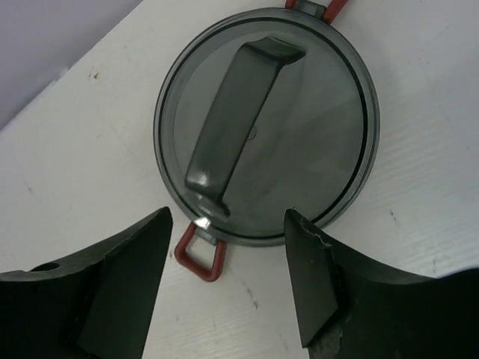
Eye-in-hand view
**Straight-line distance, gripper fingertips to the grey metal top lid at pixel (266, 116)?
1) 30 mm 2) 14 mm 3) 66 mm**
3) 66 mm

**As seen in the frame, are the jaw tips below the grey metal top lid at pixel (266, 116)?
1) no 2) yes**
2) yes

